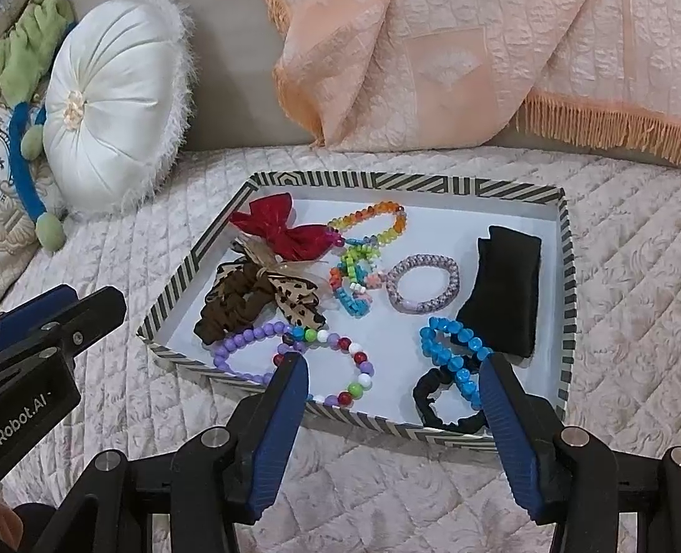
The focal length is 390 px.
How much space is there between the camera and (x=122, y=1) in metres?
0.430

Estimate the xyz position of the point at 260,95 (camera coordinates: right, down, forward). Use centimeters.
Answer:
(-12.9, -27.3, 53.6)

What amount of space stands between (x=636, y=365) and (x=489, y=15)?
35.2 centimetres

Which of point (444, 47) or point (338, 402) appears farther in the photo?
point (444, 47)

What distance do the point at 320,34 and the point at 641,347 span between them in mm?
442

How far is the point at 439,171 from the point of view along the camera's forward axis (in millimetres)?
405

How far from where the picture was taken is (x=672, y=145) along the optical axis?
0.967 ft

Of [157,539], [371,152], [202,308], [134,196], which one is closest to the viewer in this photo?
[157,539]

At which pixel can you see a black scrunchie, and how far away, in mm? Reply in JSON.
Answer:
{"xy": [447, 412], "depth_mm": 229}

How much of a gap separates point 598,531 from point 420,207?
343 millimetres

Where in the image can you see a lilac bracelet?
(422, 284)

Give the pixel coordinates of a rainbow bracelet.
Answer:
[372, 218]

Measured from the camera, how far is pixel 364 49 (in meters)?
0.377

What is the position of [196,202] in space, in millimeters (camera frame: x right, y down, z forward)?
(-200, -99, 498)

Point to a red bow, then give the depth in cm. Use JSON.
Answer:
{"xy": [279, 229], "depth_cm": 36.3}

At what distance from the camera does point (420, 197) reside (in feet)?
1.179

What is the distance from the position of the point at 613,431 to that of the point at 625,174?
0.297 m

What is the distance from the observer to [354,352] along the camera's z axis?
273 mm

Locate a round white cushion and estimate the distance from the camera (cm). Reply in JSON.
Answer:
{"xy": [117, 103], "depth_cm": 44.8}

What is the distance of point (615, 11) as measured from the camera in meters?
0.237

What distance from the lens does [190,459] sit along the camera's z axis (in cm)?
7.3

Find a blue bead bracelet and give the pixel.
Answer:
[450, 343]
